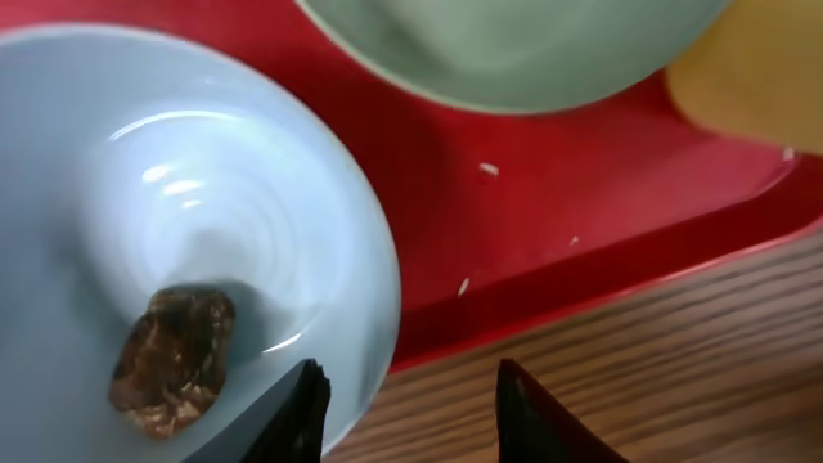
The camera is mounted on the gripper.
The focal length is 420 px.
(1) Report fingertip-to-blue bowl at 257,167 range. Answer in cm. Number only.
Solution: 7.8
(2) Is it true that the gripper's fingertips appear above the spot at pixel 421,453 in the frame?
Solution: yes
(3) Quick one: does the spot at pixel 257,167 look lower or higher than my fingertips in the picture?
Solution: higher
